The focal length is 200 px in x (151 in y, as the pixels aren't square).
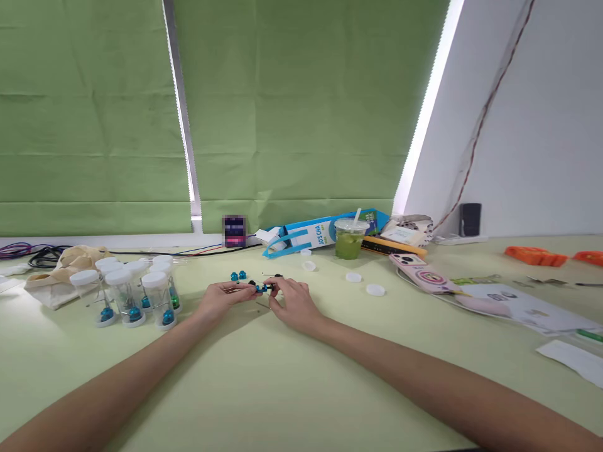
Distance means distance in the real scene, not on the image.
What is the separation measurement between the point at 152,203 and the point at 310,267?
1.867ft

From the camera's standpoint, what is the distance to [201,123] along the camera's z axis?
54.0 centimetres

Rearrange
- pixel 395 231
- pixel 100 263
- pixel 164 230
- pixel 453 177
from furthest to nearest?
pixel 453 177 → pixel 395 231 → pixel 164 230 → pixel 100 263

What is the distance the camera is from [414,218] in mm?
788

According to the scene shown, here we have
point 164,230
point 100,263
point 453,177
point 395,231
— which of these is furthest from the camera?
point 453,177

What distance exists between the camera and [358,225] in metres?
0.61

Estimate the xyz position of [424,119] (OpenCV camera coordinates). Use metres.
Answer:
(0.355, -0.422, 0.662)

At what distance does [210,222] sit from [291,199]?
0.980 ft

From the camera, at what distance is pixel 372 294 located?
477 mm

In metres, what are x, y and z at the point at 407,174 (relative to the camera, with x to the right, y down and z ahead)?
(0.347, -0.231, 0.746)

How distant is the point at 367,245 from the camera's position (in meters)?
0.72

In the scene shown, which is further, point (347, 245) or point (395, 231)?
point (395, 231)

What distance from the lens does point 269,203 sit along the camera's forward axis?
2.101 feet

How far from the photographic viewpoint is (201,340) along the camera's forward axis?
281mm

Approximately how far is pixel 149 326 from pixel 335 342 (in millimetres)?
311

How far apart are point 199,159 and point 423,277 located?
748mm

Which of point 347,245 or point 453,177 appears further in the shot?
point 453,177

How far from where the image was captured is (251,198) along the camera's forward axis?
653 millimetres

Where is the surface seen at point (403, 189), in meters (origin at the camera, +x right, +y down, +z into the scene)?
(0.346, -0.174, 0.774)

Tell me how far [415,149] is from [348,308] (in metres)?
0.67

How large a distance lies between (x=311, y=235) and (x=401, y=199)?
387 mm

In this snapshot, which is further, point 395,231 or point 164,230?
point 395,231

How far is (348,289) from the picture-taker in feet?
1.60
